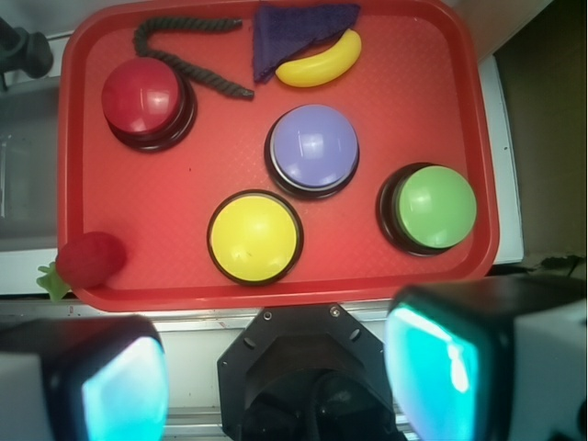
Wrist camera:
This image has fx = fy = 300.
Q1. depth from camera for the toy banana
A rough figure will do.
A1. 11in

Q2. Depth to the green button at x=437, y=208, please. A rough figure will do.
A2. 10in

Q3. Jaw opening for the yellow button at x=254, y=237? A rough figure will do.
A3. 3in

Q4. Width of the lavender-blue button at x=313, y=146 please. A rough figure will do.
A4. 3in

